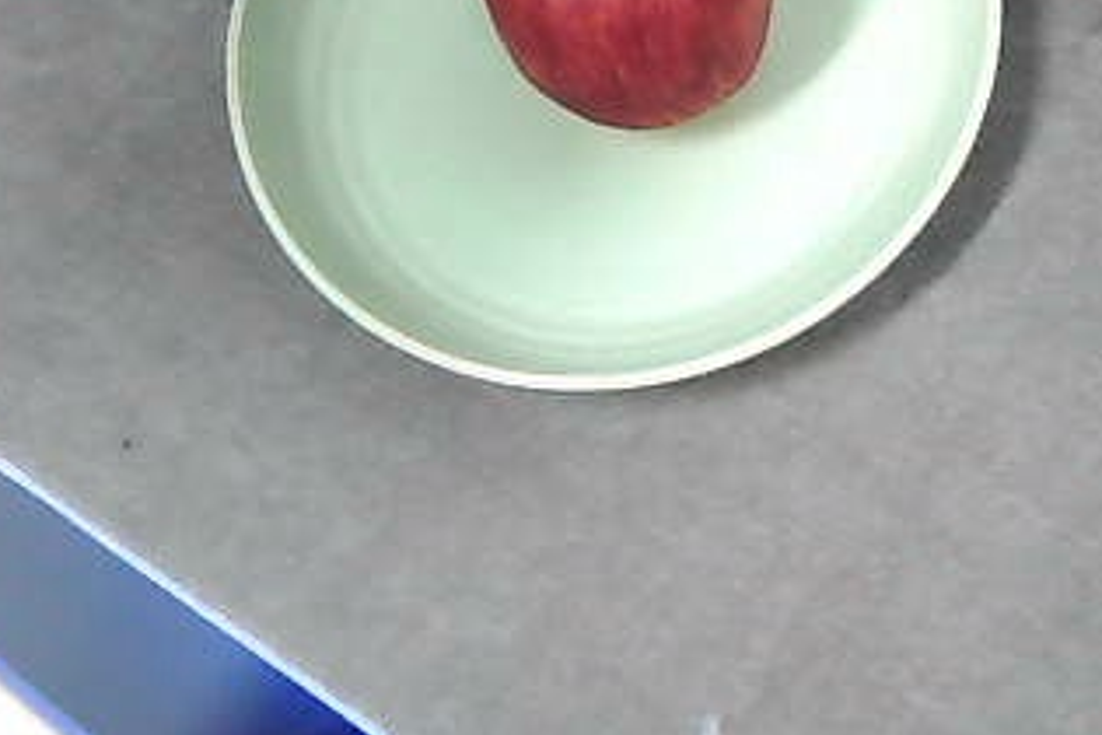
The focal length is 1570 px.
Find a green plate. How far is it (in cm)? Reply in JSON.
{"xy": [610, 239], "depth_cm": 41.1}
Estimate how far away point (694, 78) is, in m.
0.382
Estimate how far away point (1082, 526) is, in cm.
38.0
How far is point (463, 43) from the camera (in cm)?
43.1
